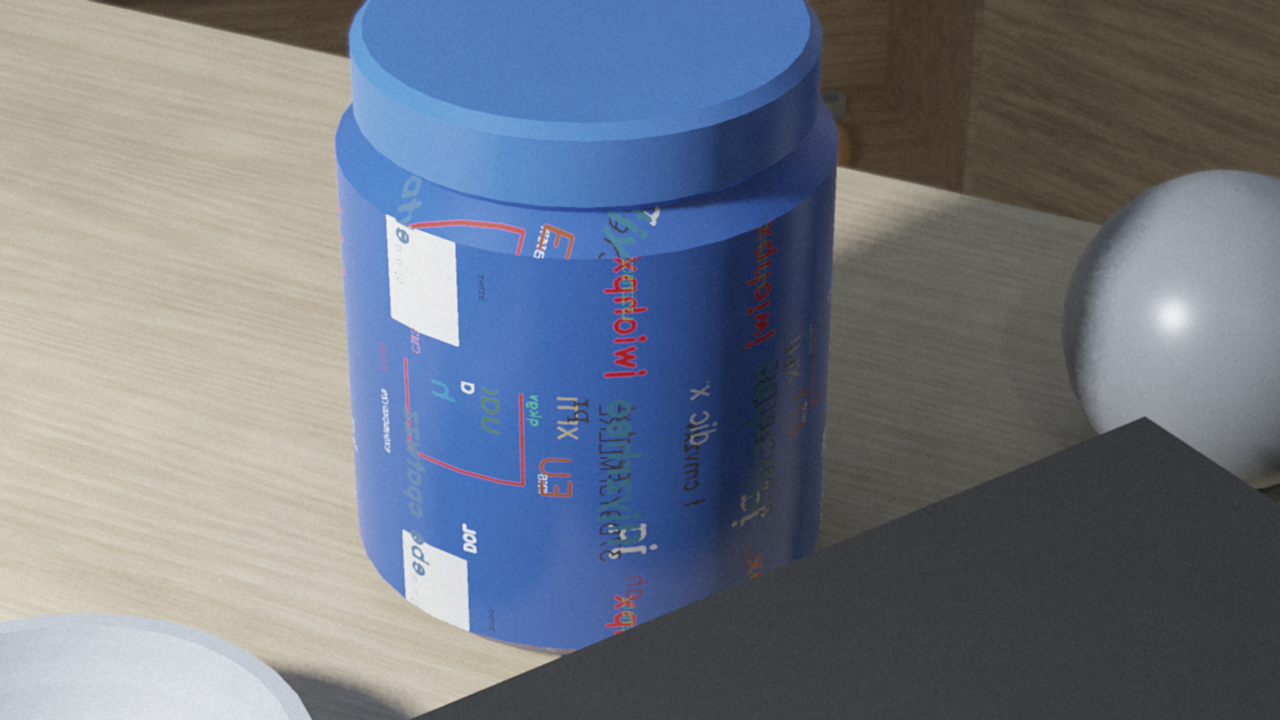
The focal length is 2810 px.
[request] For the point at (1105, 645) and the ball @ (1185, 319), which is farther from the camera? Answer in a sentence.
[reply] Comparing the ball @ (1185, 319) and the point at (1105, 645), the more distant object is the ball @ (1185, 319).
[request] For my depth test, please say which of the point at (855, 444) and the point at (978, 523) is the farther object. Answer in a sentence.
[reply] Of the point at (855, 444) and the point at (978, 523), the one sitting further away is the point at (855, 444).
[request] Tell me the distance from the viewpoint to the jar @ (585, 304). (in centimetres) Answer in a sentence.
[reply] The picture puts the jar @ (585, 304) at a depth of 42.1 centimeters.
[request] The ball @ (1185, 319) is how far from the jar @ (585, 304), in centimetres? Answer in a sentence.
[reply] Measured point to point, the jar @ (585, 304) and the ball @ (1185, 319) are 11.2 centimeters apart.
